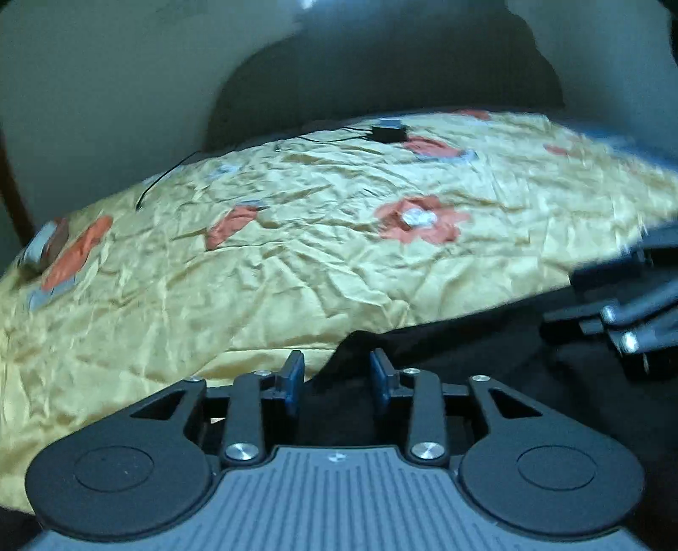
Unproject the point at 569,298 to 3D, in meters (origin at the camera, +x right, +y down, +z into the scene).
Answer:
(0.160, 0.011, 0.176)

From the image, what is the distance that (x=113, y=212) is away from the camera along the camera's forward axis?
0.460 metres

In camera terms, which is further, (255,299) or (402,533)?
(255,299)

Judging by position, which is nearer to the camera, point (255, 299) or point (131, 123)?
point (255, 299)

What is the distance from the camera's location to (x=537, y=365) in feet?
0.456

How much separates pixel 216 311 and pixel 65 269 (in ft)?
0.963

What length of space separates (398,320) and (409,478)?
0.140 metres

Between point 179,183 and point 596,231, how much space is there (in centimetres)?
62.9

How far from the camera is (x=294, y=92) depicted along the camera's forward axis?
0.931 metres

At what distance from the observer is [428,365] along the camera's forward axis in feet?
0.494

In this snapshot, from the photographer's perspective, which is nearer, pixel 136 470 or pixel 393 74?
pixel 136 470

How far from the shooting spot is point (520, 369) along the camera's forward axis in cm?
13.9

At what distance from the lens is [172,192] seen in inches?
18.71

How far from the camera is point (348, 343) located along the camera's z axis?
6.34 inches

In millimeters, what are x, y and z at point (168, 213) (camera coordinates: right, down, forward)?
(-236, -95, 394)

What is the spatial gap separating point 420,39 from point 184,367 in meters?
1.371

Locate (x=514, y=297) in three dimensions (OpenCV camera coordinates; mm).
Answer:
(123, 11, 196)

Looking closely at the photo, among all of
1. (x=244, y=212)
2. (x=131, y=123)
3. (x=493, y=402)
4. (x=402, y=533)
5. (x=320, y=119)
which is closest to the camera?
(x=402, y=533)

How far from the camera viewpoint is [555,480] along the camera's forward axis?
44 millimetres

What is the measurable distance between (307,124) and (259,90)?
0.212m

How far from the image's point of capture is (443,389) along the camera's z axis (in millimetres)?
92

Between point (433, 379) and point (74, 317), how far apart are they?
0.314 m

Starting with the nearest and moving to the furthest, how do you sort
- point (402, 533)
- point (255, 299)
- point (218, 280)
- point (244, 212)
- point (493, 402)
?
point (402, 533)
point (493, 402)
point (255, 299)
point (218, 280)
point (244, 212)
